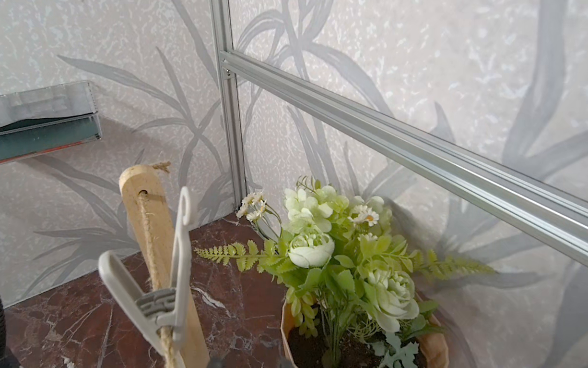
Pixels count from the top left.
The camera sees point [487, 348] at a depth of 43.2cm.
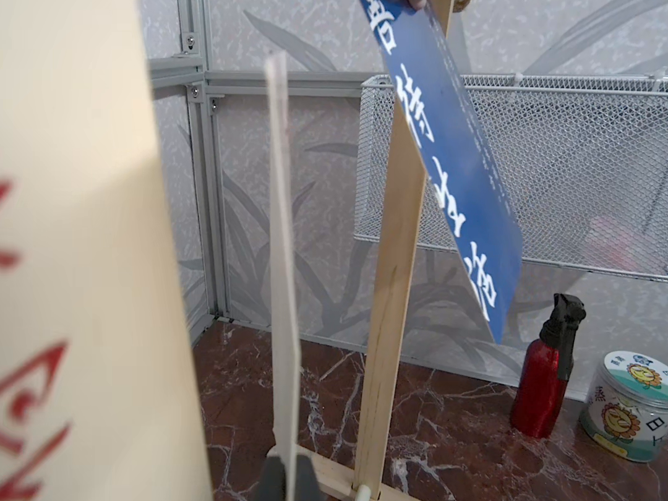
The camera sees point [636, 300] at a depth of 61.9cm.
